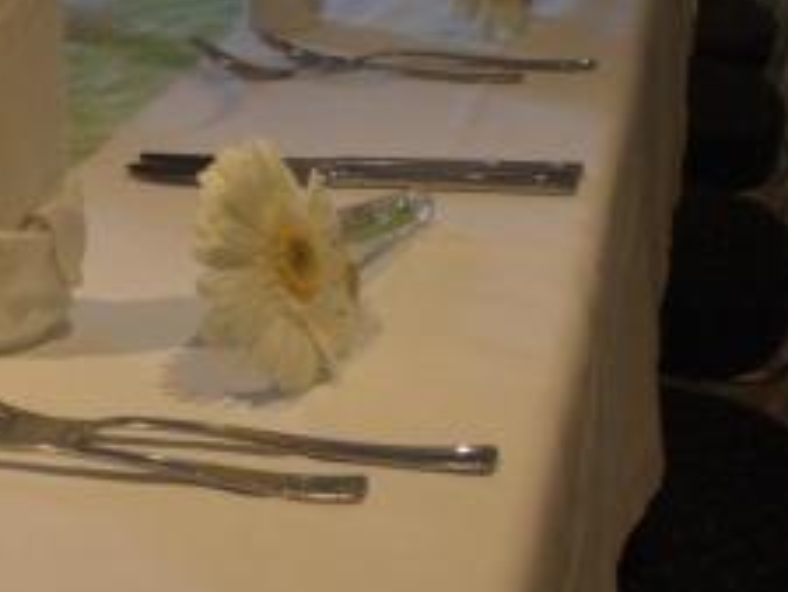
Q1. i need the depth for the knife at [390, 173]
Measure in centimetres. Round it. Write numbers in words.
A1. one hundred forty centimetres

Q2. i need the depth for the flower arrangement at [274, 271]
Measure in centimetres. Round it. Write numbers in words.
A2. one hundred fifteen centimetres

